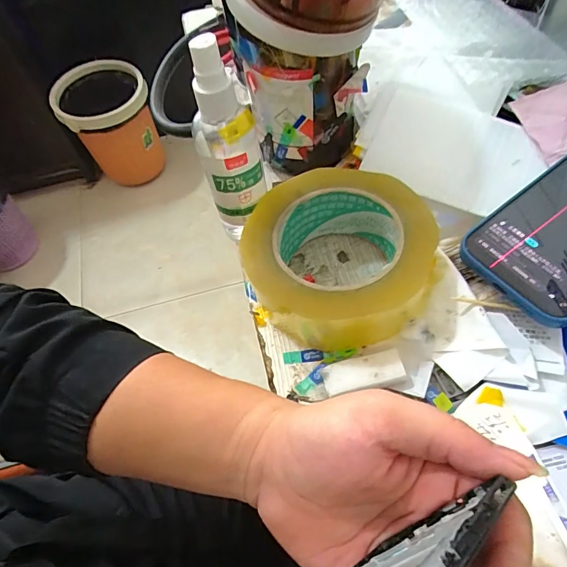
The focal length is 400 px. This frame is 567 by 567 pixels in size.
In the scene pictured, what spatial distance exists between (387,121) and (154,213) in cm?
120.8

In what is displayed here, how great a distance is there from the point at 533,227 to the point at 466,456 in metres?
0.170

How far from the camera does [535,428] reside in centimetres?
21.5

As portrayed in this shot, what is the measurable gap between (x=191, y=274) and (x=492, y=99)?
102.4 cm

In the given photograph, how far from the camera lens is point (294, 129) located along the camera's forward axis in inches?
12.12

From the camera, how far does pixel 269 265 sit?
0.820 feet

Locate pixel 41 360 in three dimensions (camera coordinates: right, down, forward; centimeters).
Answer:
(-12.8, 4.1, 21.5)

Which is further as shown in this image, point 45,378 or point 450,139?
point 450,139

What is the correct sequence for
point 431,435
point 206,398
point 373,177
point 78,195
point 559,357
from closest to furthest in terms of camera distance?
1. point 431,435
2. point 206,398
3. point 559,357
4. point 373,177
5. point 78,195

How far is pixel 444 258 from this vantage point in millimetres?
266

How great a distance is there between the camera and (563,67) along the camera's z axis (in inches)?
11.35

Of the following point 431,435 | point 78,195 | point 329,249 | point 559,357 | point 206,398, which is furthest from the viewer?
point 78,195

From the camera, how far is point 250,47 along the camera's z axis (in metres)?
0.272

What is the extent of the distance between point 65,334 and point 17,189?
1.577 m

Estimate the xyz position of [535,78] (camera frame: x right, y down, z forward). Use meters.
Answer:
(0.185, -0.149, 0.299)

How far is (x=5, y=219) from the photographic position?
1.266 m

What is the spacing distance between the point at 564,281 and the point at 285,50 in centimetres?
21.6

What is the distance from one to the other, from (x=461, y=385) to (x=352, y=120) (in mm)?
229

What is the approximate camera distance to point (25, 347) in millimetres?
214

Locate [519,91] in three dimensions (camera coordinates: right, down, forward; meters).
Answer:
(0.179, -0.145, 0.309)

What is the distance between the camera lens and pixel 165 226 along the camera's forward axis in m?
1.349

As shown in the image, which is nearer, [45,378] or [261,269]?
[45,378]
